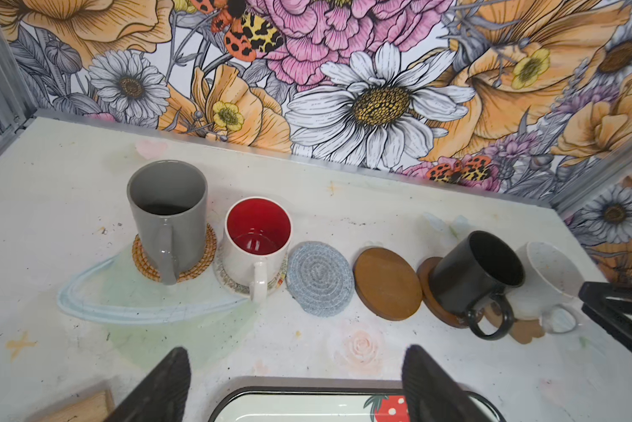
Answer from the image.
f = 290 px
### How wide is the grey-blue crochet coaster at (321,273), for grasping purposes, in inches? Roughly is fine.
4 in

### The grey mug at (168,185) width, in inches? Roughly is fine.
3 in

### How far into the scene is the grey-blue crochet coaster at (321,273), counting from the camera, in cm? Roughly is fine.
42 cm

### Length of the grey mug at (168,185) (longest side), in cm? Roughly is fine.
13 cm

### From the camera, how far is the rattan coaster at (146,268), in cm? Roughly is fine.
37 cm

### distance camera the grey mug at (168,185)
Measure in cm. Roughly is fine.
35 cm

